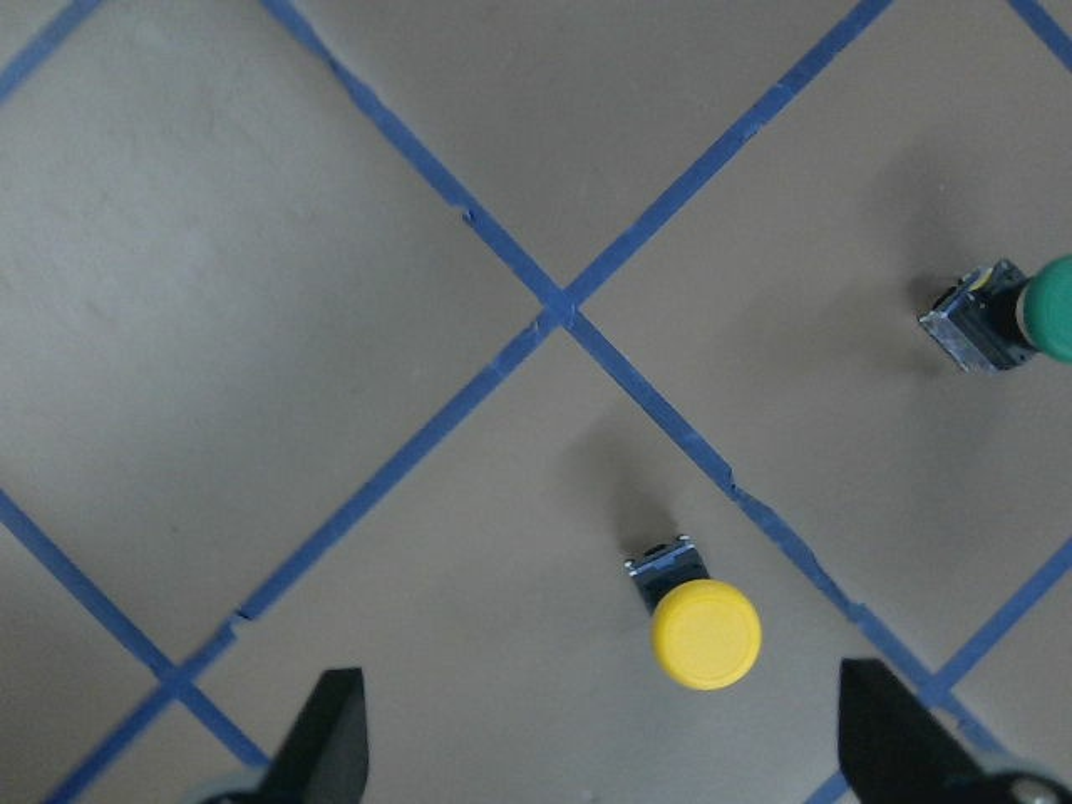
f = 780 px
(1) Any idea how wide the yellow button located at (706, 623) is?
Solution: About 39 mm.
